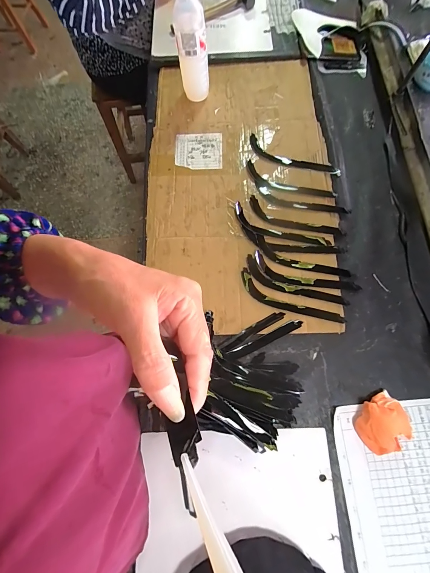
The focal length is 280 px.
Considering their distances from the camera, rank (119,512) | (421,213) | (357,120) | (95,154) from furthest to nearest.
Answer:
(95,154)
(357,120)
(421,213)
(119,512)

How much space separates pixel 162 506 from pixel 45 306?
0.412 m

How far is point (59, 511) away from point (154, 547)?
1.070ft

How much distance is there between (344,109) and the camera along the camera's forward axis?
2.319ft

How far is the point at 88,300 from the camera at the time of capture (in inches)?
6.98

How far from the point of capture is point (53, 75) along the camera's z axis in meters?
2.062

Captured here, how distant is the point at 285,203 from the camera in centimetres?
62.6

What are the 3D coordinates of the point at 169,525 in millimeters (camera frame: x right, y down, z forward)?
(-74, 389, 459)

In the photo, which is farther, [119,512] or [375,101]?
[375,101]

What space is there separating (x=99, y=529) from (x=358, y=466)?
417mm

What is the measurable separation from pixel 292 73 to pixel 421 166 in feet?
1.358

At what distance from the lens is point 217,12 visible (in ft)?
2.666

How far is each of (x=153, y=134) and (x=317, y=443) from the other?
0.762 m

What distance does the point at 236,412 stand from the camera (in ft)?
1.547

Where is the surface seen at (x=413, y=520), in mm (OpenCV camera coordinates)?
(319, 375, 453)

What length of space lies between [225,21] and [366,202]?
671mm

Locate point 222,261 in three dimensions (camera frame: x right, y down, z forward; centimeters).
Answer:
(1.5, -5.2, 58.6)

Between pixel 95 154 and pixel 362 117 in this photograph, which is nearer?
pixel 362 117

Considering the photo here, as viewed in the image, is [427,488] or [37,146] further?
[37,146]

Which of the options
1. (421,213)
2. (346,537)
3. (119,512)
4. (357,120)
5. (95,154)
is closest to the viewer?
(119,512)

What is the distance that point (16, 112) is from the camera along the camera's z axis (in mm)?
2027

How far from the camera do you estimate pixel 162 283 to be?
17.7 cm

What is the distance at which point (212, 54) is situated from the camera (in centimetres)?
75.6
